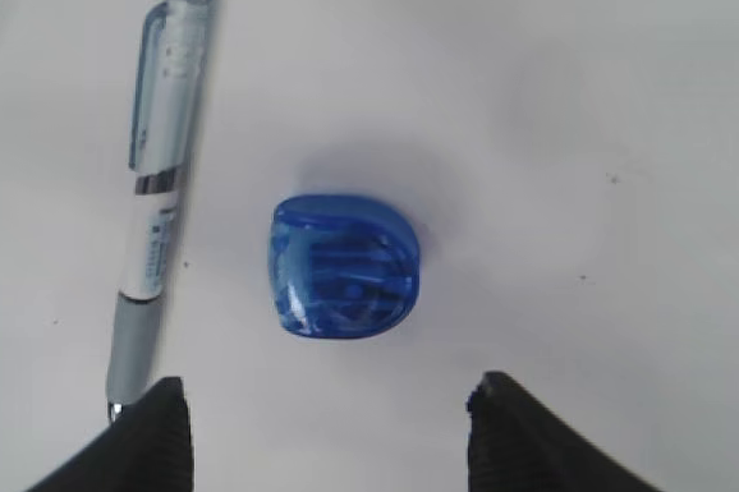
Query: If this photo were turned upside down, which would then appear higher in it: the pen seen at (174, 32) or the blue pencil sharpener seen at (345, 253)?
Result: The blue pencil sharpener.
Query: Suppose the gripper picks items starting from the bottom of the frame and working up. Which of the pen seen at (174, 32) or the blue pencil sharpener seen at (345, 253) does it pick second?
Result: The pen.
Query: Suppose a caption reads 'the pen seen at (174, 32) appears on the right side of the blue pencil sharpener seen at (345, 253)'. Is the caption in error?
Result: Yes.
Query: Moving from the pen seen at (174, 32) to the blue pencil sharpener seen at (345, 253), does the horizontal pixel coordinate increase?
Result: Yes.
